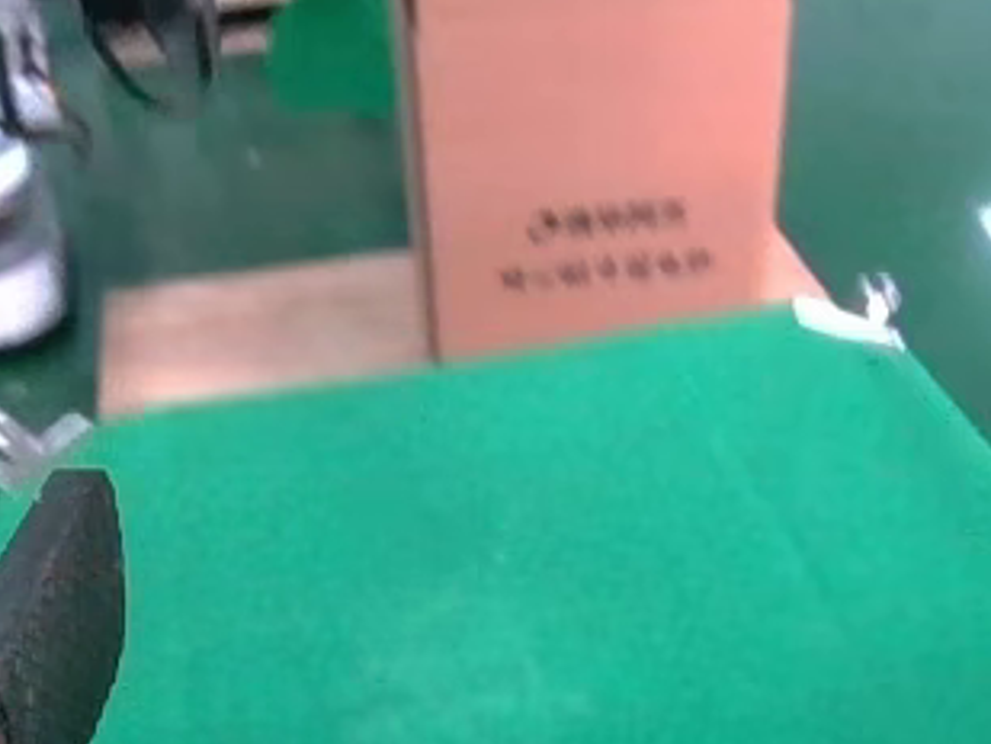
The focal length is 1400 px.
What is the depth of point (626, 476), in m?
0.828
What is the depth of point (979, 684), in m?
0.679
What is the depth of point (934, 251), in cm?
204.1
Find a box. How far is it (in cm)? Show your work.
Pixel: (585, 8)
Opposite edges: (399, 94), (784, 94)
Size in the image = 784 - 399 = 385 px
Physical size ≈ 40.4 cm
Depth = focal length × physical size / size in the image = 1400 × 40.4 / 385 = 146.9 cm
